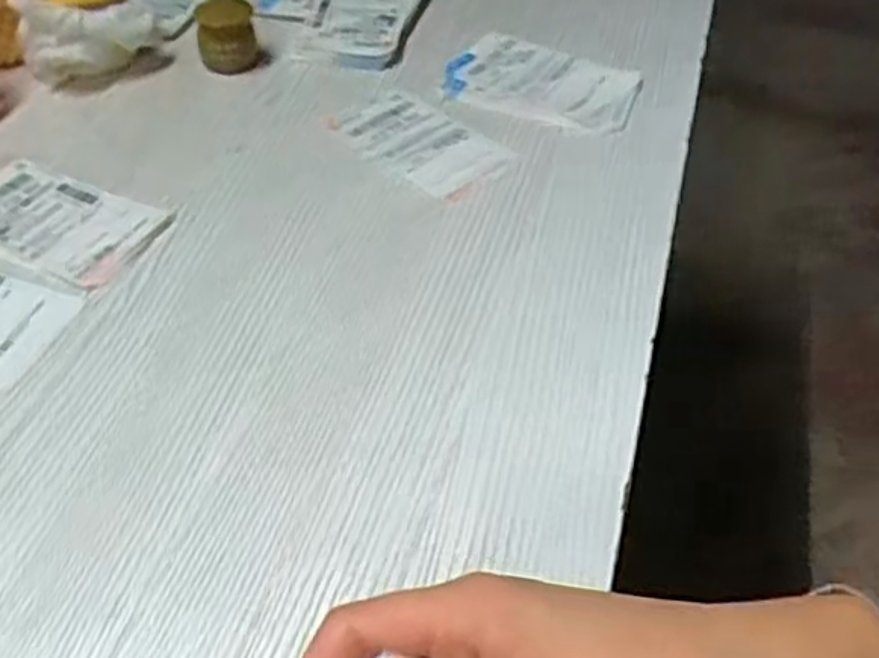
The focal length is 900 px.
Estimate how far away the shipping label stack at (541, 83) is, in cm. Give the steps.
Edge pixels: (447, 62), (630, 113)
Physical size ≈ 14.3 cm
Size in the image = √((630 − 447)² + (113 − 62)²) = 190 px
Depth = focal length × physical size ÷ size in the image = 900 × 14.3 ÷ 190 = 67.7 cm
